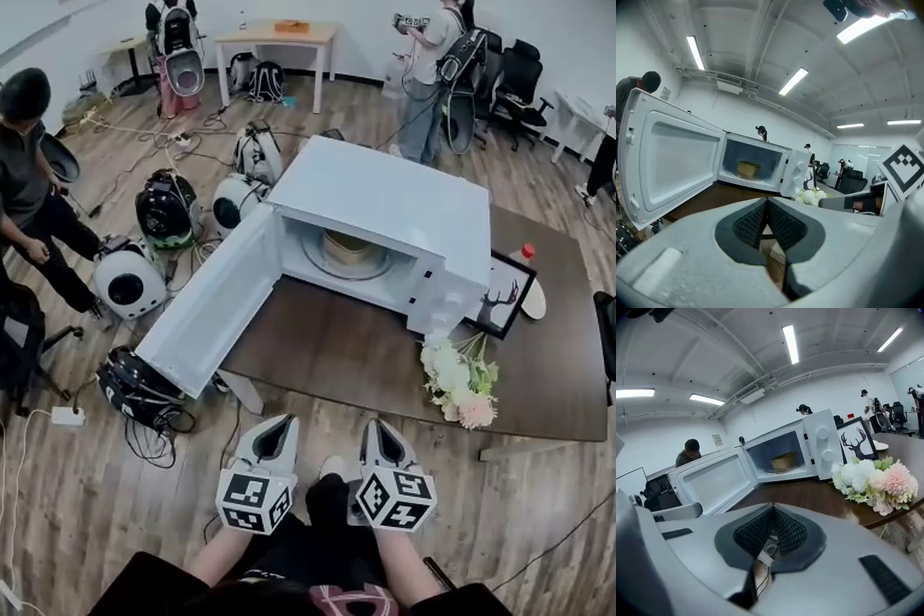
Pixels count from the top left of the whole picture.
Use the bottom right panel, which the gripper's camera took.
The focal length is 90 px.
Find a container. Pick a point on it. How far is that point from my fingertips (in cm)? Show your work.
Where the fingertips would meet: at (770, 502), depth ≈ 10.7 cm
Container: at (782, 462), depth ≈ 47.9 cm
Forward = object depth − fingertip depth = 47.9 − 10.7 = 37.2 cm
Right of the fingertips ≈ 4.1 cm
Down from the fingertips ≈ -4.0 cm
Distance = √(forward² + right² + down²) = √(37.2² + 4.1² + (-4.0)²) = 37.6 cm
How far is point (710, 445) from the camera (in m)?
3.58
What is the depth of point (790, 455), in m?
0.50
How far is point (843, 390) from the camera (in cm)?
248.2
